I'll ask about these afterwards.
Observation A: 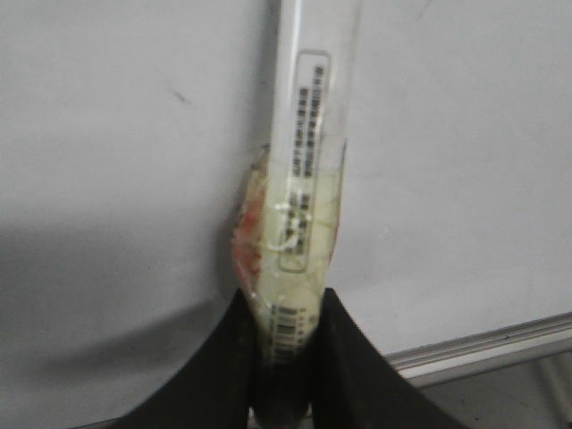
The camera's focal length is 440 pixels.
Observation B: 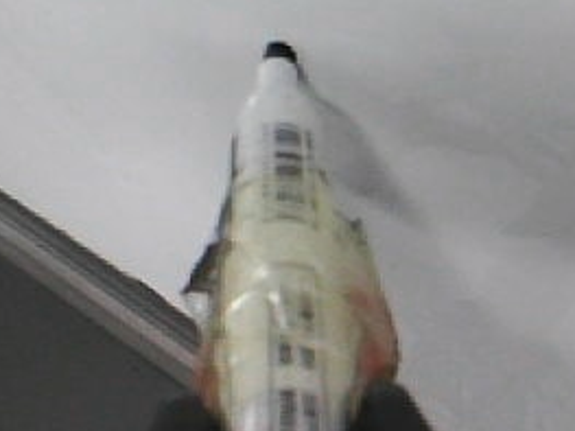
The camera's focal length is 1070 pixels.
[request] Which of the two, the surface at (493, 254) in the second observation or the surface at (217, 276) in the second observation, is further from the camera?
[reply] The surface at (493, 254) in the second observation, it's more distant.
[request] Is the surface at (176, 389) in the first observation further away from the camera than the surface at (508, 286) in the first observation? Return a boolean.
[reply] False
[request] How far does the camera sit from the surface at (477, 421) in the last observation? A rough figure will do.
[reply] Depth: 8 inches.
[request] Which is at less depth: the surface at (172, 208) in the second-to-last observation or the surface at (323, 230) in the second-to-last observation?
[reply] That's the surface at (323, 230) in the second-to-last observation.
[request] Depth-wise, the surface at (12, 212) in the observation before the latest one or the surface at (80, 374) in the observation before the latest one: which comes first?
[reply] The surface at (12, 212) in the observation before the latest one is closer to the camera.
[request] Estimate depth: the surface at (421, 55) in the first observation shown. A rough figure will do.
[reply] Somewhere near 4 inches.
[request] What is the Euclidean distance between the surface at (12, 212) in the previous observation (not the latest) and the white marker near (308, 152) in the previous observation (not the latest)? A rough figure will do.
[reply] About 3 inches.
